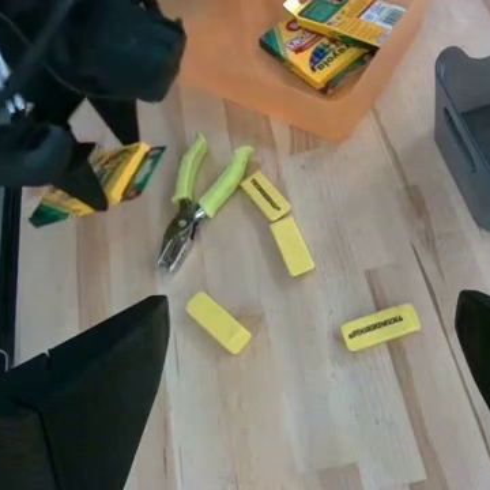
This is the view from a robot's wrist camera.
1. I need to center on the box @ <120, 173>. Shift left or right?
Left.
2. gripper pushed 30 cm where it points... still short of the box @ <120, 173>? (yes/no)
No.
